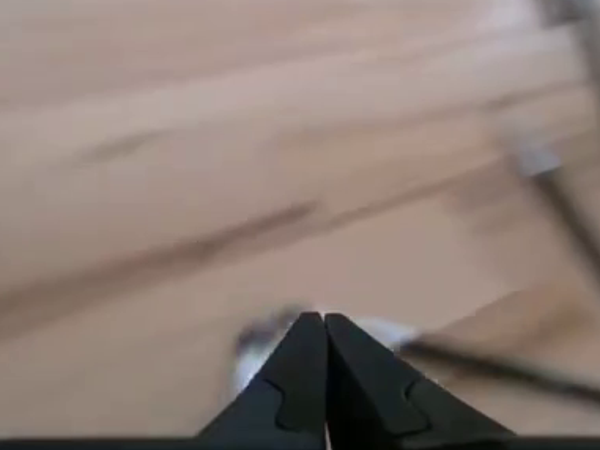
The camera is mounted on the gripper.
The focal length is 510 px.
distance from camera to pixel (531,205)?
roughly 20.0 centimeters

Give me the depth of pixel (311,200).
roughly 16.9 centimeters

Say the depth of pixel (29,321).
roughly 12.4 centimeters

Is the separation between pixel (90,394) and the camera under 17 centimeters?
yes

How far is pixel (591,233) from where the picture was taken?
roughly 20.3 centimeters

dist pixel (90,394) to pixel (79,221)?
roughly 4.9 centimeters

